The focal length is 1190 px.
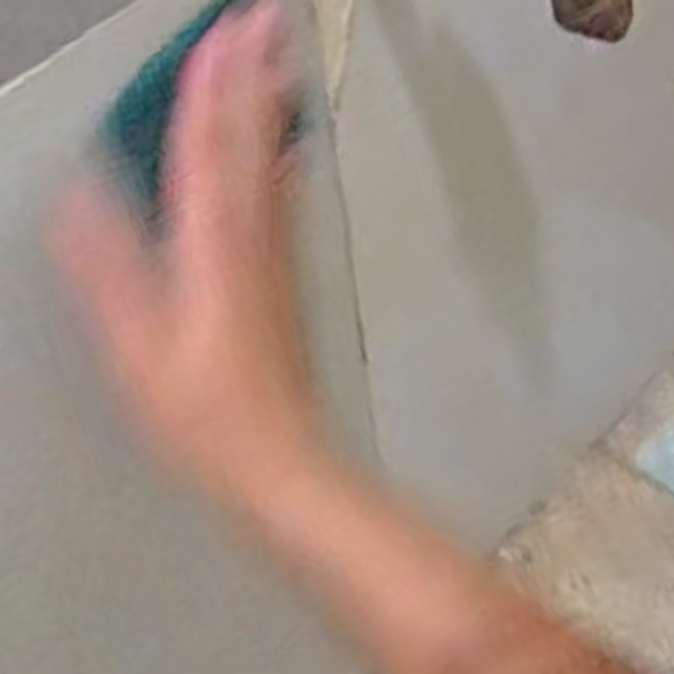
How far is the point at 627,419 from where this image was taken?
91.4 centimetres

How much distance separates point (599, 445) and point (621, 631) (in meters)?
0.146

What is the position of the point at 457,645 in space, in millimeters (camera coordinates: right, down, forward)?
(37, 97, 377)

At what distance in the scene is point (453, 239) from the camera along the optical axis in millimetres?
597

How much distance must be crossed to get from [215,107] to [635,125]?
26.31 inches

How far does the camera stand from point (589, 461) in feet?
2.968

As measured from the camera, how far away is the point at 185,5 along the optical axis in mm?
373

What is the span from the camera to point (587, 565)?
85.0 centimetres

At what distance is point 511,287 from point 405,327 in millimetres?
100

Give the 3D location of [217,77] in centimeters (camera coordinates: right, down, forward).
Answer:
(-3.9, -8.4, 38.4)

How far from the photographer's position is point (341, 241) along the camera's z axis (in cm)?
51.6

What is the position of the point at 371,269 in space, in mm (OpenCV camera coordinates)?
(15, -32, 553)

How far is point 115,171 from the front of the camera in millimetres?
366

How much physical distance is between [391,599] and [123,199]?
0.499ft

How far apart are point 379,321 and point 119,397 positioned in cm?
22.7

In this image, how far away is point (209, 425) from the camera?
14.79 inches

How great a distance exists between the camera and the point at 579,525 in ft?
2.853
